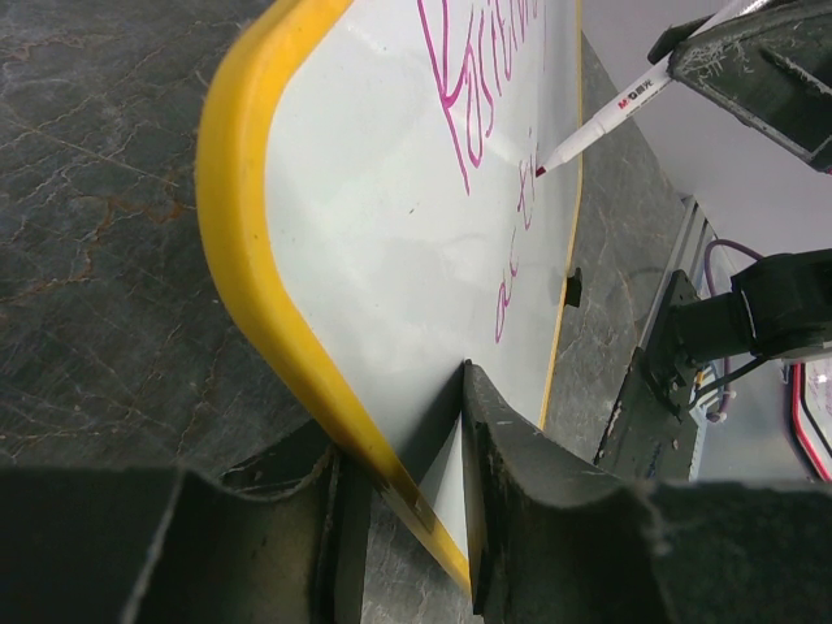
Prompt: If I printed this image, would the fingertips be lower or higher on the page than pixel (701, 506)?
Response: In the image, the fingertips appear higher than pixel (701, 506).

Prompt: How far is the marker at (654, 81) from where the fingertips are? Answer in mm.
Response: 162 millimetres away.

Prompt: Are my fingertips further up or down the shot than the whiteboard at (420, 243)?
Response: The fingertips are further down in the shot.

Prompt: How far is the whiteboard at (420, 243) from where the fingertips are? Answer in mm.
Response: 53 millimetres away.

